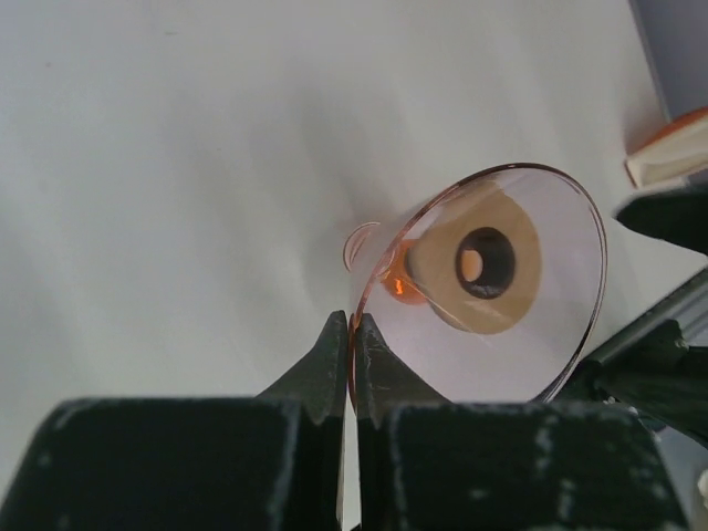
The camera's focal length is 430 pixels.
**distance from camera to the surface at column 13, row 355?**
34.6 centimeters

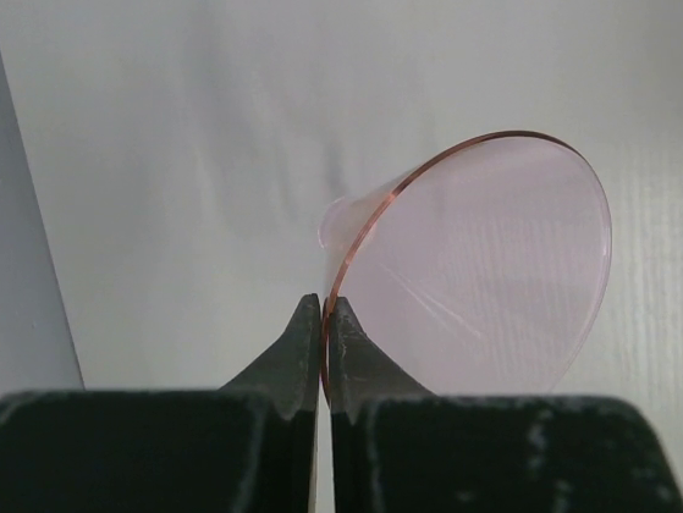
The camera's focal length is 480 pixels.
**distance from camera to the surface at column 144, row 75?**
30.8 centimeters

